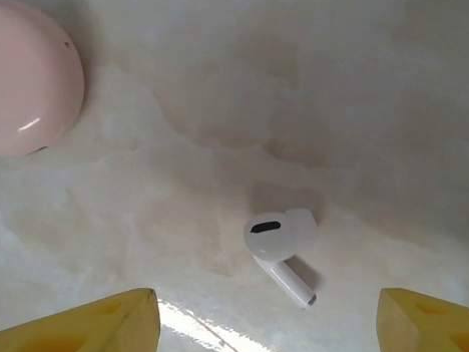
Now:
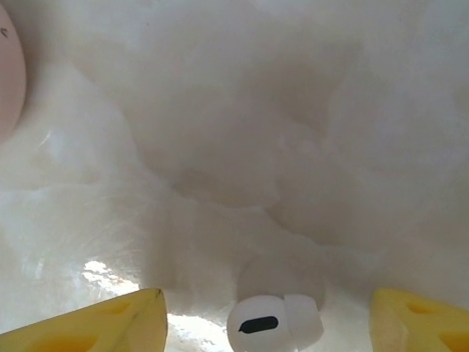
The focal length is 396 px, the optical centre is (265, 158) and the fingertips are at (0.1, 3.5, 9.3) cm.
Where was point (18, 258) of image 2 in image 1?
[89, 215]
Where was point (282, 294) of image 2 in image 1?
[285, 209]
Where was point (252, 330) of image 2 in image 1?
[260, 230]
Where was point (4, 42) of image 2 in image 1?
[67, 51]
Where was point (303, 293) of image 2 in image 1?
[301, 207]
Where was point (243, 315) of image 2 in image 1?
[253, 222]
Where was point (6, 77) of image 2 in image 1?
[70, 76]
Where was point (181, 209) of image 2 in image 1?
[202, 156]
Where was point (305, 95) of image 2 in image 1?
[278, 57]
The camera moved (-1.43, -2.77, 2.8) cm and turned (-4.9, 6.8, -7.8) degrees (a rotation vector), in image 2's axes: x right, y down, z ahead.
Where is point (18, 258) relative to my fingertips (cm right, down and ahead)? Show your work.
Match in image 1: (89, 215)
Lens distortion: small
Without the rotation = (89, 215) rotated by (4.9, -6.8, 7.8) degrees = (26, 154)
Parallax in y = 154 - 258 = -104 px
Pixels from centre = 154 - 158 = -4 px
Depth = (focal length · move down - pixels from centre · move ahead) / parallax = (396 · (-2.77) - (-4) · 2.8) / (-104) = (-1096.92 - (-11.2)) / (-104) = -1085.72 / (-104) = 10.4 cm
Right of the camera ≈ -6.6 cm
Down from the camera ≈ 2.7 cm
From the fingertips = (right, down, depth) - fingertips = (-6.6, 2.7, 10.4) - (0.1, 3.5, 9.3) = (-6.7, -0.8, 1.1) cm
Between the fingers? no
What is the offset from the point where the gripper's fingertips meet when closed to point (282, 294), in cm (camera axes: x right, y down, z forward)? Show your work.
Match in image 1: (285, 209)
Lens distortion: small
Without the rotation = (285, 209) rotated by (4.9, -6.8, 7.8) degrees = (233, 174)
Parallax in y = 174 - 294 = -120 px
Pixels from centre = 174 - 158 = 16 px
Depth = (focal length · move down - pixels from centre · move ahead) / parallax = (396 · (-2.77) - 16 · 2.8) / (-120) = (-1096.92 - 44.8) / (-120) = -1141.72 / (-120) = 9.5 cm
Right of the camera = (x - centre x) · depth / focal length = (282 - 265) · 9.5 / 396 = 0.4 cm
Down from the camera = (y - centre y) · depth / focal length = (294 - 158) · 9.5 / 396 = 3.3 cm
From the fingertips = (right, down, depth) - fingertips = (0.4, 3.3, 9.5) - (0.1, 3.5, 9.3) = (0.3, -0.2, 0.2) cm
Between the fingers? yes
